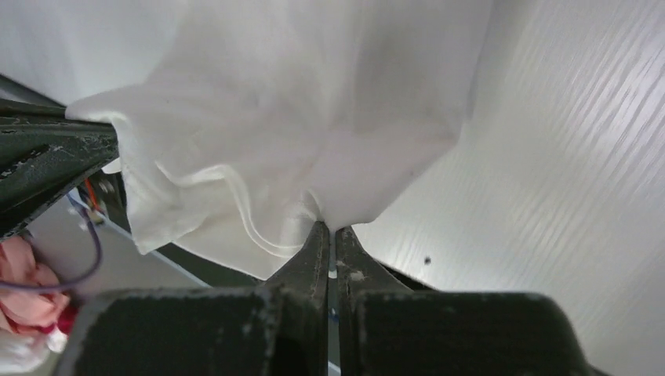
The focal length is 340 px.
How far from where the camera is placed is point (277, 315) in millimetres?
33

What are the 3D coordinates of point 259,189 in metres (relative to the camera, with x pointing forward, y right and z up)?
(0.167, -0.038, 0.000)

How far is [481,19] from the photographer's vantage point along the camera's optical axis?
0.154 m

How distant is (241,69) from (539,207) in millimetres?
202

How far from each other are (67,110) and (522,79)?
21.7 centimetres

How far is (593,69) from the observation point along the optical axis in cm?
14.1

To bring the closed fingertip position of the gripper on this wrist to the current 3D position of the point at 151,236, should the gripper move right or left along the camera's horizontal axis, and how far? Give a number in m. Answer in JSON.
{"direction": "left", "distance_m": 0.090}

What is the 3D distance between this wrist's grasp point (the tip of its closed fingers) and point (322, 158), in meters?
0.052

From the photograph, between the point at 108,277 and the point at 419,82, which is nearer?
the point at 419,82

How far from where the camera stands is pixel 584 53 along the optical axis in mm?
141

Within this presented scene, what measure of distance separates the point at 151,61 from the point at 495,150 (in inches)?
10.60

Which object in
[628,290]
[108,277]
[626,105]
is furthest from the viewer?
[108,277]

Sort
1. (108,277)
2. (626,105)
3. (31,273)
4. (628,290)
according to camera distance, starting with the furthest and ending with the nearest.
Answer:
1. (31,273)
2. (108,277)
3. (628,290)
4. (626,105)

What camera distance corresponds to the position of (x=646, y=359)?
0.590 ft

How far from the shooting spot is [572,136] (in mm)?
155

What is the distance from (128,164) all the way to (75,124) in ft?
0.093

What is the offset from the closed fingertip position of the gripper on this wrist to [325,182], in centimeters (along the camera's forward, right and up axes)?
(1.3, -0.4, 2.1)

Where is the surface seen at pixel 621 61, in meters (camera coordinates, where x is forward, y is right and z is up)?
(0.136, 0.117, 0.052)

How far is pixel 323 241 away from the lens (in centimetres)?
11.4

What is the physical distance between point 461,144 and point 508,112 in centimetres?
2.8

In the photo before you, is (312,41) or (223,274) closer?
(312,41)

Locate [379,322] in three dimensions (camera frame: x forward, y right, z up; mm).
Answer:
(33, 4, -13)

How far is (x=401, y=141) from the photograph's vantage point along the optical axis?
191 mm

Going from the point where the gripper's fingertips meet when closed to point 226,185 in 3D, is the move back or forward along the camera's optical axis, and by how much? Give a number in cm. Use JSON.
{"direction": "forward", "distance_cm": 2.0}

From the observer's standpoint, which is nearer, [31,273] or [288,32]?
[288,32]

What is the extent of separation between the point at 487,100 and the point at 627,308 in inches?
5.15

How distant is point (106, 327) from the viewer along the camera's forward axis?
33 mm
